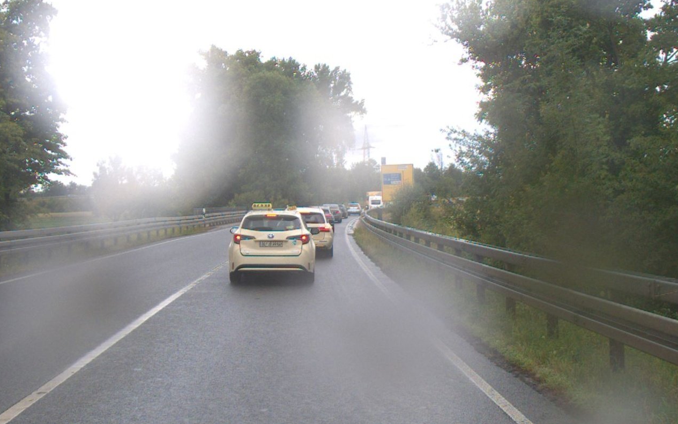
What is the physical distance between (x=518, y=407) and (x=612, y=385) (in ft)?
3.07

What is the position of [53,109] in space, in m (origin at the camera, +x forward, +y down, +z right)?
(29.87, -3.40, -9.97)

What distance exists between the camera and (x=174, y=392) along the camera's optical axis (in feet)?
23.6

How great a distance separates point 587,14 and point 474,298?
7.16 meters

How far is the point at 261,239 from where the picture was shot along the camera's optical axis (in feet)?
55.5

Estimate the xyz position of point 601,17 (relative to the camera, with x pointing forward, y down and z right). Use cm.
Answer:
(1743, -370, 523)

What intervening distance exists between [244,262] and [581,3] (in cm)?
862

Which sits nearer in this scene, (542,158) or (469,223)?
(542,158)

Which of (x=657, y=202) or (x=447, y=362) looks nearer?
(x=447, y=362)

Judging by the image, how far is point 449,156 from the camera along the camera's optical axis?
83.8ft

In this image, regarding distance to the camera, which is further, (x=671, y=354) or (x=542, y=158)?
(x=542, y=158)

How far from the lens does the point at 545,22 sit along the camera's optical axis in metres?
17.8

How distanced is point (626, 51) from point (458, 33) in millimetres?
10244

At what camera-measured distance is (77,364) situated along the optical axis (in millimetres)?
8346

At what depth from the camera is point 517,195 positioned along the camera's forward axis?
20398mm

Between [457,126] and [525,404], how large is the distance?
18.9 m

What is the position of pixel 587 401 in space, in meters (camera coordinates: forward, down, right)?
(6.59, 1.36, 1.87)

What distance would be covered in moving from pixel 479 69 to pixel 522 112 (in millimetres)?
2499

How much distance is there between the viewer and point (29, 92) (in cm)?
2680

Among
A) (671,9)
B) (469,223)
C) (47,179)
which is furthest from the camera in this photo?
(47,179)

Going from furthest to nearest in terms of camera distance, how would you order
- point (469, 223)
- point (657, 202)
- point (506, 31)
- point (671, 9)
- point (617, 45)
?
point (469, 223), point (506, 31), point (617, 45), point (671, 9), point (657, 202)

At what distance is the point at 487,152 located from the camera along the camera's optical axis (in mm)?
23754

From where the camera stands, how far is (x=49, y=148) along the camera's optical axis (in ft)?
94.7
